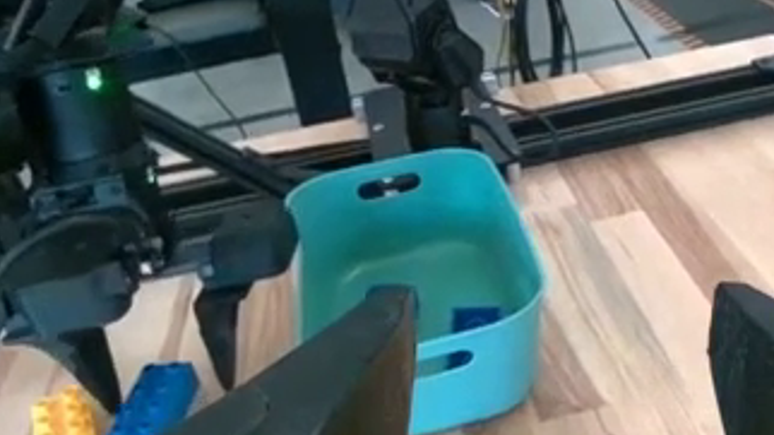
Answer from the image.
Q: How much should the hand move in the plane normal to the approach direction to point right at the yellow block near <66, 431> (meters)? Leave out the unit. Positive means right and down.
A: (-0.260, 0.236)
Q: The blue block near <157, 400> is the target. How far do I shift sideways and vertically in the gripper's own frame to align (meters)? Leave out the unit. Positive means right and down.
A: (-0.200, 0.210)
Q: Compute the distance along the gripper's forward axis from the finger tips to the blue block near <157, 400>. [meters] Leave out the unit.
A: 0.272
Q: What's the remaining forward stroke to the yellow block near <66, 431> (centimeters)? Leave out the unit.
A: 27.7
